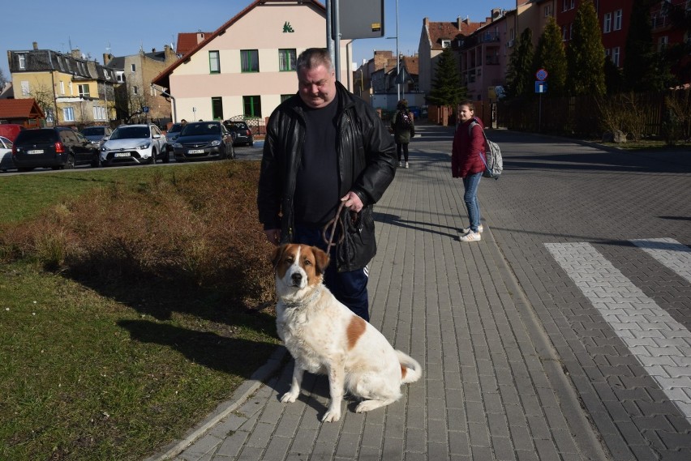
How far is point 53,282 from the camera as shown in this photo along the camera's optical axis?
657cm

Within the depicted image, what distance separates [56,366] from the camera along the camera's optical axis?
4.50 m

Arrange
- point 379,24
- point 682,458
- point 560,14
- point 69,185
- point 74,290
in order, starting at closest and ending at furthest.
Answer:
point 682,458 < point 74,290 < point 379,24 < point 69,185 < point 560,14

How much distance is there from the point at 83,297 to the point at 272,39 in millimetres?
43521

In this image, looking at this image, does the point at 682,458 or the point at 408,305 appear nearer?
the point at 682,458

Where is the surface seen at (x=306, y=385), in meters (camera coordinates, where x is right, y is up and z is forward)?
(-0.29, -1.16, 4.59)

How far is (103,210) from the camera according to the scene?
9.38m

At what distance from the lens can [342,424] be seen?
4.00 m

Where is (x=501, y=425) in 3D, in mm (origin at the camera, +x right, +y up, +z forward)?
(1008, -1262, 3955)

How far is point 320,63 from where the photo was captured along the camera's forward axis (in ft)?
13.2

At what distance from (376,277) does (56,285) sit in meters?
3.60

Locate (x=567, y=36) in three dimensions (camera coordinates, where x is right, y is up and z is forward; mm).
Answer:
(21812, 19061, 60219)

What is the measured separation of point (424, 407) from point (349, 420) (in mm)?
552

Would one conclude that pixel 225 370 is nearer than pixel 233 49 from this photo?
Yes

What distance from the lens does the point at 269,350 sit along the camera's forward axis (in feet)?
16.9

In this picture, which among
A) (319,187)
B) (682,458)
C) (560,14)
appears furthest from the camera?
(560,14)

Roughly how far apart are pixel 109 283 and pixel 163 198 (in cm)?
464

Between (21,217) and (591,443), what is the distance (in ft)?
32.0

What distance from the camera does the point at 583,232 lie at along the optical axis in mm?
9820

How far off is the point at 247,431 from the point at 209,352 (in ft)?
4.22

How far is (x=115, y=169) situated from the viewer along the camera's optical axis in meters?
18.3

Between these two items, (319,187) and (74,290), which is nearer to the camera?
(319,187)

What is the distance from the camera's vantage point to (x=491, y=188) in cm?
1541
